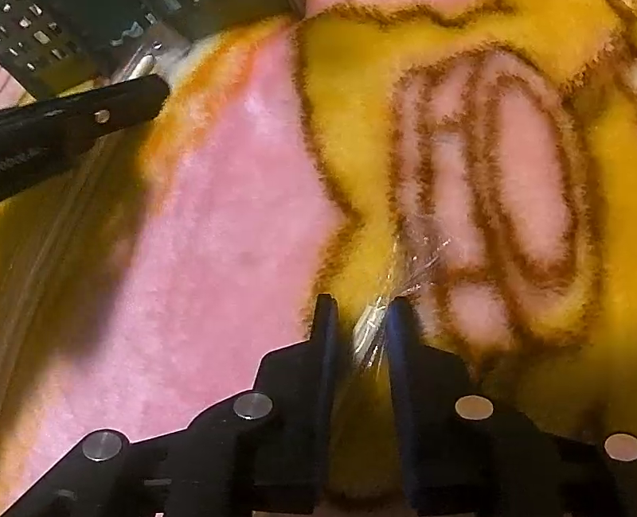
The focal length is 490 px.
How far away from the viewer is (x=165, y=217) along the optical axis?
0.562 ft

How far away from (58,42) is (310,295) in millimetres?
182

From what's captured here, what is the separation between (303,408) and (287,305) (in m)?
0.056

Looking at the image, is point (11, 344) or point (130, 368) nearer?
point (130, 368)

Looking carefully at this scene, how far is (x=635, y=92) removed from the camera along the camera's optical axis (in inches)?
4.50

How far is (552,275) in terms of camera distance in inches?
4.43

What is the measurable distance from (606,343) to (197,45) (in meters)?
0.193

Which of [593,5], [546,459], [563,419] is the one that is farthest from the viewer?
[593,5]

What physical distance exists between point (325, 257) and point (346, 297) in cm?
1.4

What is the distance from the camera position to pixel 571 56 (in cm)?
12.6

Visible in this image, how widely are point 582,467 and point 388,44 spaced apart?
0.462ft

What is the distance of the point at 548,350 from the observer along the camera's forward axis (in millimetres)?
108

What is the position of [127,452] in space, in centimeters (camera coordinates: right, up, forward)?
(-3.2, -3.3, 7.3)

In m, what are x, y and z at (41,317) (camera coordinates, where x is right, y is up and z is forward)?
(-0.120, -0.029, 0.187)

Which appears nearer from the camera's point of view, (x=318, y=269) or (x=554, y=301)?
(x=554, y=301)

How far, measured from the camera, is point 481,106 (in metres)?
0.134

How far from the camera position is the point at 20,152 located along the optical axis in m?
0.125

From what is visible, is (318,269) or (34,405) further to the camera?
(34,405)

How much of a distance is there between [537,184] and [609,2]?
0.074 metres

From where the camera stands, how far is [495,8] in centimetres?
14.1

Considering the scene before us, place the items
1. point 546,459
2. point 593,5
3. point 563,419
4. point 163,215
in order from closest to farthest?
point 546,459 → point 563,419 → point 593,5 → point 163,215

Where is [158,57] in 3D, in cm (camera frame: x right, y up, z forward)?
(-7.7, 9.2, 20.8)

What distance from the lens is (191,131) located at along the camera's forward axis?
18.0 cm
